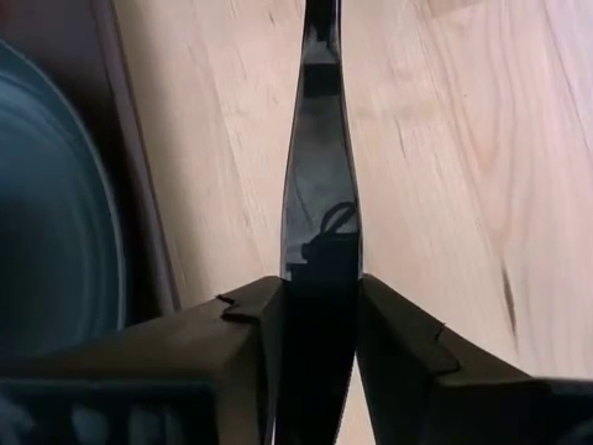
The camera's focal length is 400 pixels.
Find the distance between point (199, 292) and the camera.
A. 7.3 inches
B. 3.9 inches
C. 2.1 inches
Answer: A
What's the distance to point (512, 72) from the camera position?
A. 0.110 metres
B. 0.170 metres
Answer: B
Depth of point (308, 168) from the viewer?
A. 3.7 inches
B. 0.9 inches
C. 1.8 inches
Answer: A
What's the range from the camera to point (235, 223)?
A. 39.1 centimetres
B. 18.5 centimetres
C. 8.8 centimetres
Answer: B
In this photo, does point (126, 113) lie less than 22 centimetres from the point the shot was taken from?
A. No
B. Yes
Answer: B
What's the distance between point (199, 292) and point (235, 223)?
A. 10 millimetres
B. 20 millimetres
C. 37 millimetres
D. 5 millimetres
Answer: C
